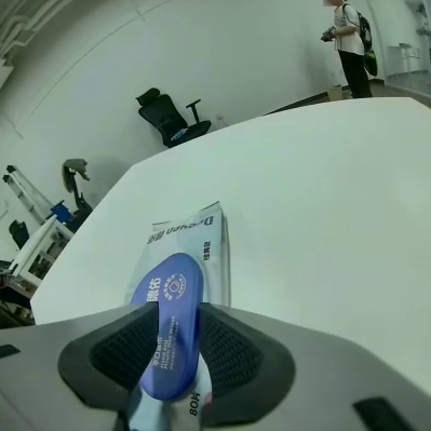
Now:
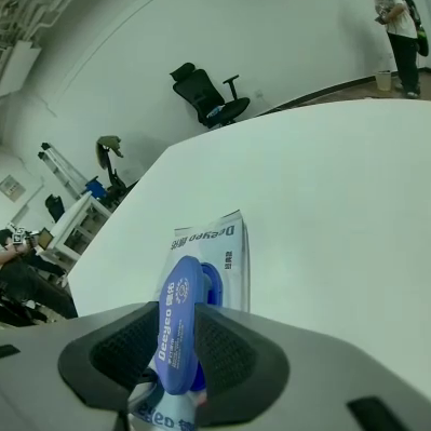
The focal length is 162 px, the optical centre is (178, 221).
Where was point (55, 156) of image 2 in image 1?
[20, 179]
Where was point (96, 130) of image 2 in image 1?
[62, 153]
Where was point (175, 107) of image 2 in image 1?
[140, 131]
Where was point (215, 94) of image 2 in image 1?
[178, 118]
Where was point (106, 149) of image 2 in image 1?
[72, 172]
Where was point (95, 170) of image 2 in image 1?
[61, 194]
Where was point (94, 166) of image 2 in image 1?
[60, 191]
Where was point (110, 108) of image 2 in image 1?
[77, 131]
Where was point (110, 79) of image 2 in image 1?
[78, 102]
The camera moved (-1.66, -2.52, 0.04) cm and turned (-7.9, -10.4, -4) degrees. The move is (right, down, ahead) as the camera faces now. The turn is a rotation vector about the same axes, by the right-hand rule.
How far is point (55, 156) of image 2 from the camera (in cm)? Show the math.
Same point in image 1: (20, 179)
Lens distortion: too large to triangulate
Estimated depth ≈ 254.4 cm
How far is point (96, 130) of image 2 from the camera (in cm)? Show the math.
Same point in image 1: (62, 153)
Lens distortion: too large to triangulate
Estimated depth ≈ 224.9 cm
